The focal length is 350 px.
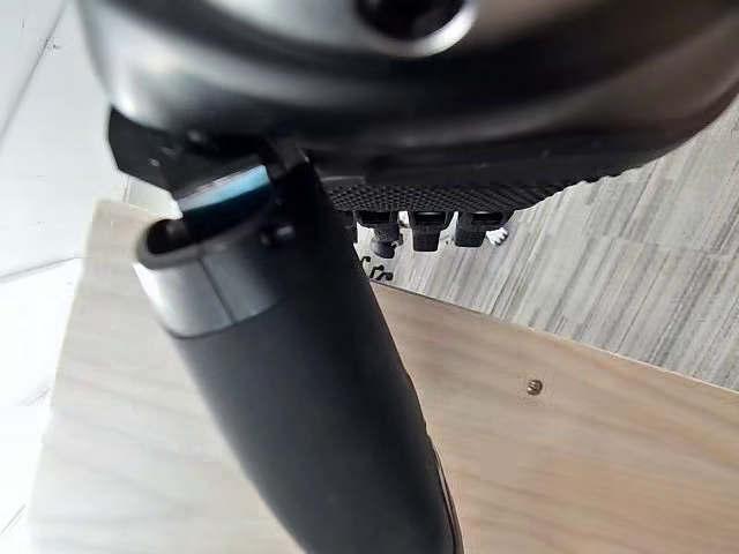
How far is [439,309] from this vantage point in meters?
0.15

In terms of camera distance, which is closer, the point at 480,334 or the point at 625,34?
the point at 625,34

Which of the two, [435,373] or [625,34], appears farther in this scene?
[435,373]

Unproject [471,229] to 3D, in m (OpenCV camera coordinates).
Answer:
(0.034, -0.019, 0.126)

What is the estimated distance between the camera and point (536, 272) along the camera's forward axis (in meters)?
1.14

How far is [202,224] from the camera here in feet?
0.18

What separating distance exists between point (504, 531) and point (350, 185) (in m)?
0.17

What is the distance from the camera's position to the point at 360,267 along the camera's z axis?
6.9 cm

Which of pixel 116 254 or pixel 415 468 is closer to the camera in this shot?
pixel 415 468

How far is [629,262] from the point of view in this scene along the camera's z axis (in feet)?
2.77

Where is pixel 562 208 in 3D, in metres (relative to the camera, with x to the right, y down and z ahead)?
(0.585, -0.229, 1.105)

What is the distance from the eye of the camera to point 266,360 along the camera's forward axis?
5.6cm

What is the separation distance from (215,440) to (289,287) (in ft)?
0.33

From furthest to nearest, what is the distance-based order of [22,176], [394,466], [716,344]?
[22,176]
[716,344]
[394,466]

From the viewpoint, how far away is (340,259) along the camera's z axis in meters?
0.06

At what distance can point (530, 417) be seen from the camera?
0.522 ft

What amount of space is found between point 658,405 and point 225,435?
20.4 cm

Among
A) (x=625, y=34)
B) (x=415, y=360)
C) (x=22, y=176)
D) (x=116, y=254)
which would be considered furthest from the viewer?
(x=22, y=176)

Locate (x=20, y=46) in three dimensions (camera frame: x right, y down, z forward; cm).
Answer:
(-141.4, -92.4, 130.9)

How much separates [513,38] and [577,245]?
1122 millimetres

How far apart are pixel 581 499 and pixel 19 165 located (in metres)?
2.46

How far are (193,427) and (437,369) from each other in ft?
0.32

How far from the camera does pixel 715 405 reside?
0.18 meters
